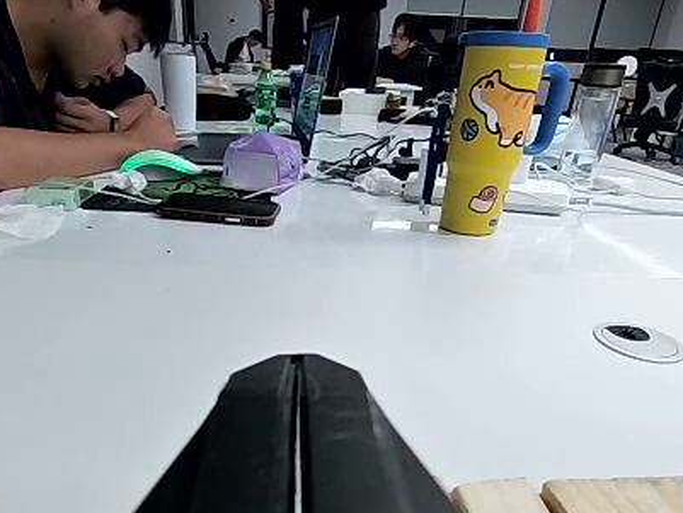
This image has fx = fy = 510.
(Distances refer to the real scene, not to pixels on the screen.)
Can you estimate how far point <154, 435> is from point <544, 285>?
374 millimeters
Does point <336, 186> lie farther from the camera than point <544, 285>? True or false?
True
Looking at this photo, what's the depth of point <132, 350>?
321 millimeters
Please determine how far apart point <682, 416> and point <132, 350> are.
334 millimeters
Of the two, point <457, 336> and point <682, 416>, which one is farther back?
Point <457, 336>
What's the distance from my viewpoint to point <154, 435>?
244 millimeters
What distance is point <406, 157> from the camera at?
937 millimeters
